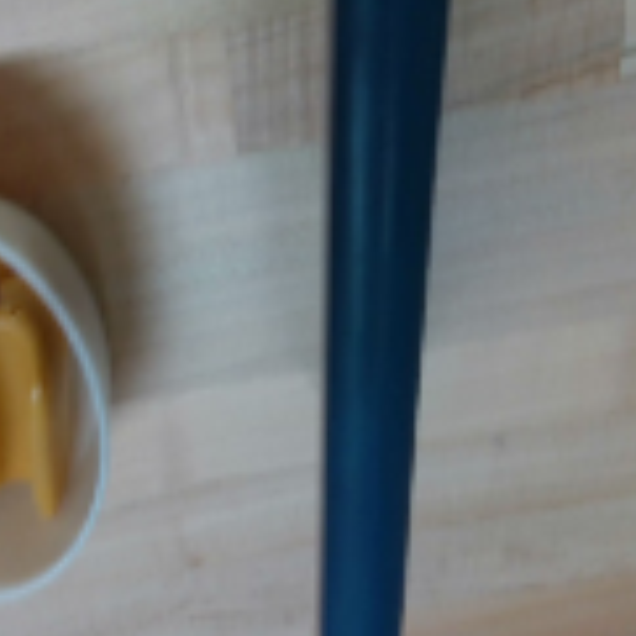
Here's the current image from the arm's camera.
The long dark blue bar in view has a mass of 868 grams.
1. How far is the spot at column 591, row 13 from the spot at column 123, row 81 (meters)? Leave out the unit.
0.159
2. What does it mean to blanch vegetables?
Boil briefly, then chill in ice water
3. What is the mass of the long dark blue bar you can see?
The long dark blue bar has a mass of 868 grams.
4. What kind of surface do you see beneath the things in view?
A light wooden surface
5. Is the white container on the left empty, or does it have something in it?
It has something in it
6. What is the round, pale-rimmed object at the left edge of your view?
A bowl or cup
